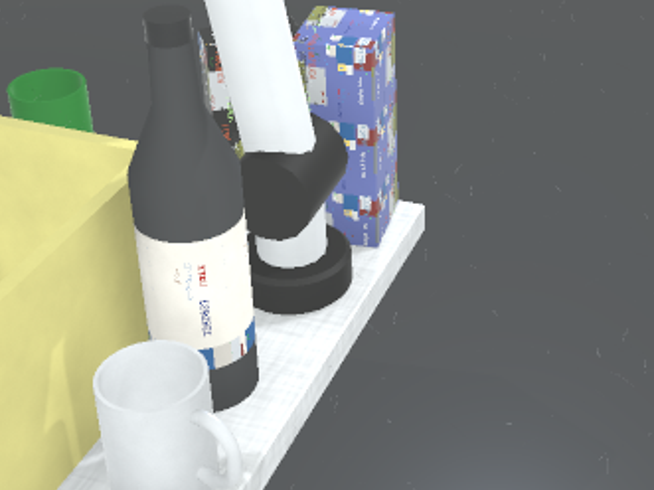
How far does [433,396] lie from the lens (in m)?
1.927

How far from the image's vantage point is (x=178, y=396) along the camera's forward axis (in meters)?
0.950

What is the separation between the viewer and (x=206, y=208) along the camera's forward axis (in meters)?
0.902

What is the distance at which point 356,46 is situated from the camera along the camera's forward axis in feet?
3.478

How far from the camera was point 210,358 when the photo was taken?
38.17 inches

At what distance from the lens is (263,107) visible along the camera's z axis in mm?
1007

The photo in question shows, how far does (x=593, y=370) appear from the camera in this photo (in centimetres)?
195.2
